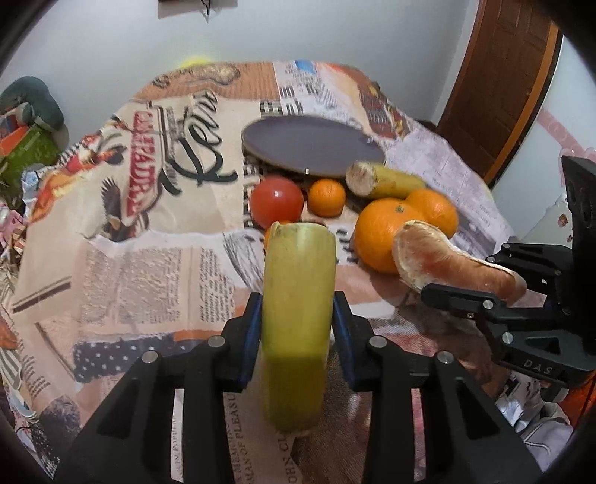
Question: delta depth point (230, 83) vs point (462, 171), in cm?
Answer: 7

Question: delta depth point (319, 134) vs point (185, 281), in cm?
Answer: 16

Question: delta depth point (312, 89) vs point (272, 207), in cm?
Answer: 24

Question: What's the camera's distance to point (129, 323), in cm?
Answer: 14

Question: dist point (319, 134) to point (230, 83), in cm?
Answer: 28

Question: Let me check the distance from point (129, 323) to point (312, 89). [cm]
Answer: 52

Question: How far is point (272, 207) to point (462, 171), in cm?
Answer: 38

